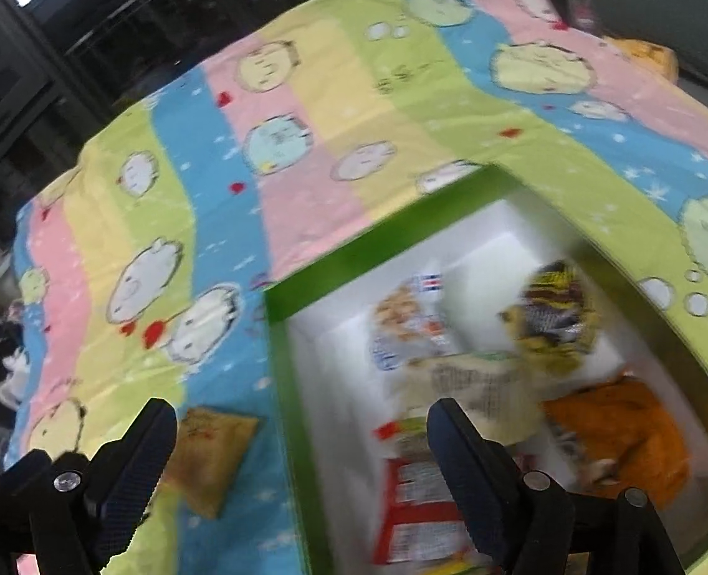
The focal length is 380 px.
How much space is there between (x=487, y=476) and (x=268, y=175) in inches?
22.06

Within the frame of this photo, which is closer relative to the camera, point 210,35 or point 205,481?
point 205,481

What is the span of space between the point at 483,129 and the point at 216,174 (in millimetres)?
411

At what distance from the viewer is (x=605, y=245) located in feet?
0.856

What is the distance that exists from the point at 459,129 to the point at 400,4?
0.869 ft

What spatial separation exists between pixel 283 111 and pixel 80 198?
0.406 metres

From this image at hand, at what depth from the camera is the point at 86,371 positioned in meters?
0.450

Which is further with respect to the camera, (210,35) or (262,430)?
(210,35)

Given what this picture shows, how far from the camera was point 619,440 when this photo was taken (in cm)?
13.6

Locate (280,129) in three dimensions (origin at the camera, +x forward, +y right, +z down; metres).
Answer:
(0.563, -0.110, -0.251)

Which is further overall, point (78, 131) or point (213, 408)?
point (78, 131)

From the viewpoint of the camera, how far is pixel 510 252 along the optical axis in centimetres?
29.1

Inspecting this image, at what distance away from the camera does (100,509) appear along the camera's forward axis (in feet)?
0.182

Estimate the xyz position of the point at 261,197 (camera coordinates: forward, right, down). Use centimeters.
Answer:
(53.1, -13.1, -13.1)

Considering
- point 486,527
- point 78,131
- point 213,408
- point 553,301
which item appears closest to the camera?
point 486,527

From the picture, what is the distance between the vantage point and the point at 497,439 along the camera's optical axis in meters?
0.169

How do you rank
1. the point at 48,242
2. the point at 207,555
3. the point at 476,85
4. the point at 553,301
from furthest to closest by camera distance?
1. the point at 48,242
2. the point at 476,85
3. the point at 207,555
4. the point at 553,301

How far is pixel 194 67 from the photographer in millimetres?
574

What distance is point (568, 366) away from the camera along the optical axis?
18.8 centimetres

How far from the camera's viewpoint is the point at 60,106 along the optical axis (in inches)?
34.55

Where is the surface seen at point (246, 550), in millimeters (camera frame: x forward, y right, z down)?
(217, -70, 185)

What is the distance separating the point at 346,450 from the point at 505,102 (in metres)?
0.458

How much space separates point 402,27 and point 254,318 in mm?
481
